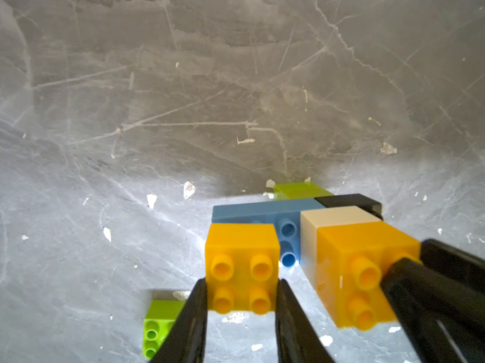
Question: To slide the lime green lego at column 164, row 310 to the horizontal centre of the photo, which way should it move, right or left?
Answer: right

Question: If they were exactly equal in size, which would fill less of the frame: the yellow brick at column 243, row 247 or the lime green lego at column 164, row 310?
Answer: the lime green lego

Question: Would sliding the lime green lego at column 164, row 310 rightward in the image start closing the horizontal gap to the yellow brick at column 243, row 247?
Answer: yes

